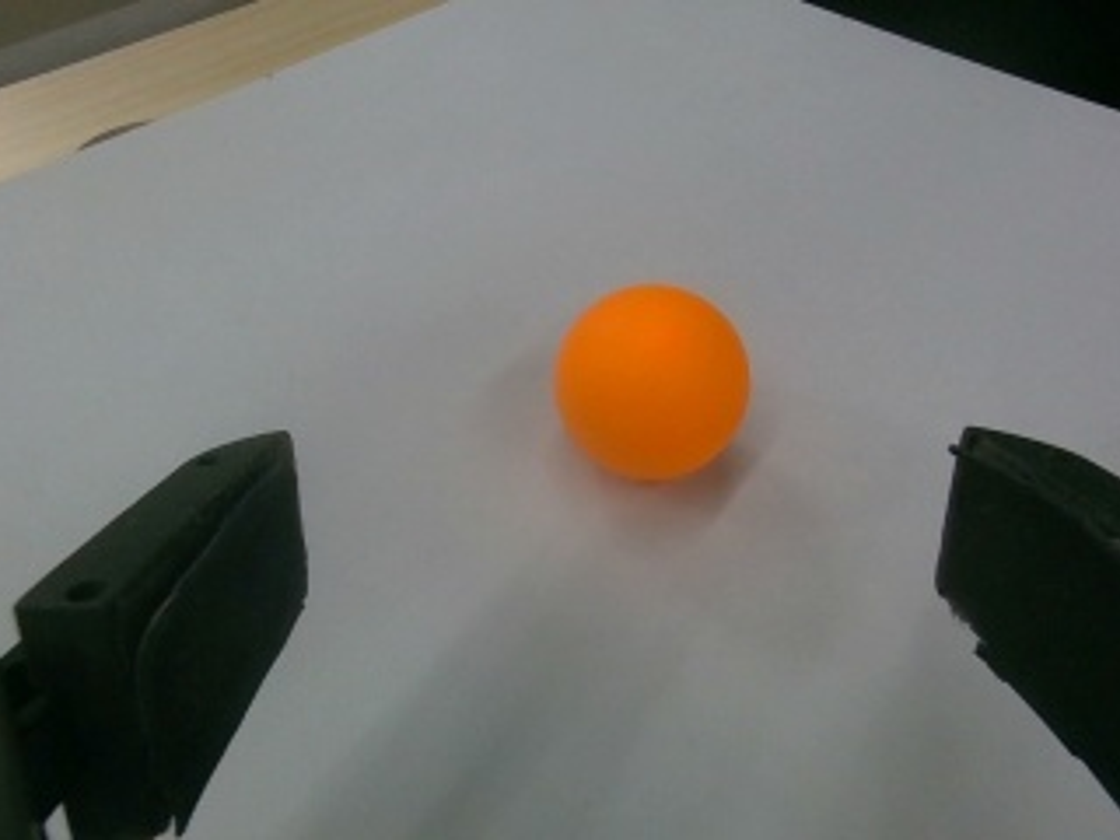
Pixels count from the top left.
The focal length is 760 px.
**Would a ruler show the orange ball as wider than 84 mm?
A) Yes B) No**
B

**Let me know the depth of the orange ball.
A) 301 mm B) 635 mm C) 143 mm**
C

